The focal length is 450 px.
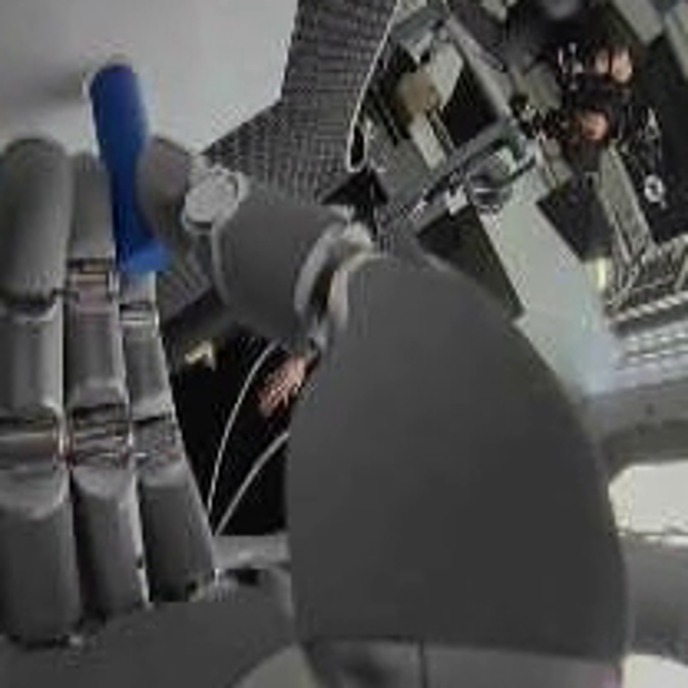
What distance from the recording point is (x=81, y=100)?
0.381 feet

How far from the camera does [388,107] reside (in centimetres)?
124.1

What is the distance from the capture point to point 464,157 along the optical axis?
123.0cm

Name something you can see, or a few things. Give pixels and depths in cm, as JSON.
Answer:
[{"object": "small blue peg", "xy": [120, 157], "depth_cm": 10.6}]

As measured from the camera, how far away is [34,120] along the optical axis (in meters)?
0.105

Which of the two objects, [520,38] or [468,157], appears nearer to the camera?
[468,157]

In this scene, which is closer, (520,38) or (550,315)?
(520,38)

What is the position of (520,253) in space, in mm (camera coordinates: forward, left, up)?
(3630, -1499, 591)

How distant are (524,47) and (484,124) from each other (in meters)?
1.243

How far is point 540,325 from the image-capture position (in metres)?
3.725

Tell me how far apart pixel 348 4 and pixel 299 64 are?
0.124ft

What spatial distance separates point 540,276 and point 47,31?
4005 millimetres

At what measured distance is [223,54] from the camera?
0.159 m

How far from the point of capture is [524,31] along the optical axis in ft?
7.013

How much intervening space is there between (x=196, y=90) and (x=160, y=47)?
4.1cm

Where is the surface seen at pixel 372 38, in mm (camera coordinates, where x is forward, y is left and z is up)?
(258, -24, 153)

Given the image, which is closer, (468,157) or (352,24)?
(352,24)

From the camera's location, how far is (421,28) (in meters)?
1.134
